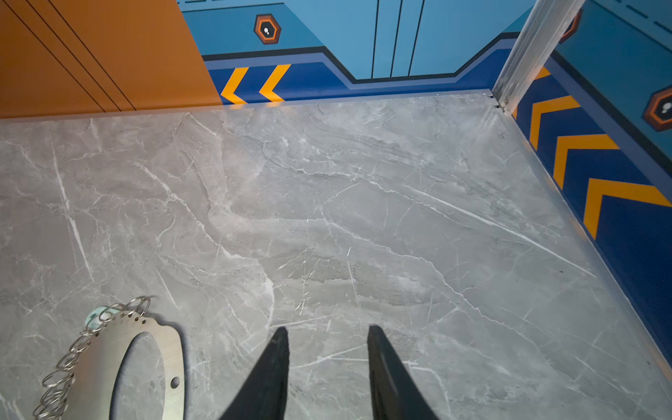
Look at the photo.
viewer distance to the point at x=82, y=228: 0.344 m.
the point at x=540, y=298 depth value: 0.255 m.
camera range to the point at x=203, y=322: 0.266 m.
the point at x=141, y=271 observed depth: 0.303 m.
straight-line distance the point at x=540, y=298 to the point at x=82, y=228: 0.603 m.
the point at x=486, y=375 depth estimate: 0.224 m.
depth of the point at x=551, y=340: 0.235 m.
